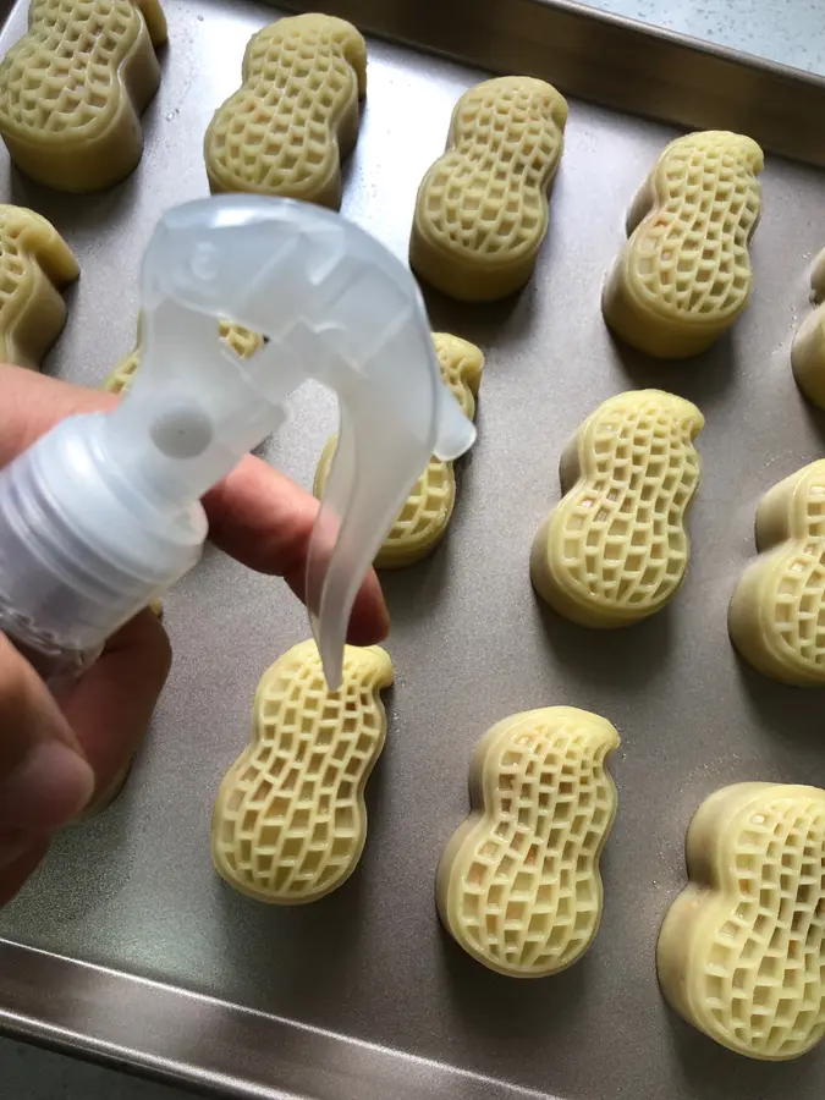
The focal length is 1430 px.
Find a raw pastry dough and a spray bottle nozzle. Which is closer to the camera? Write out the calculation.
Raw pastry dough: pixel (532, 843), depth ≈ 30.3 cm
Spray bottle nozzle: pixel (307, 339), depth ≈ 20.1 cm
Compare the depths: 20.1 < 30.3
Answer: spray bottle nozzle
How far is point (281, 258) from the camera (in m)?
0.196
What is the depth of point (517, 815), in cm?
30.5
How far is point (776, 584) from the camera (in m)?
0.325
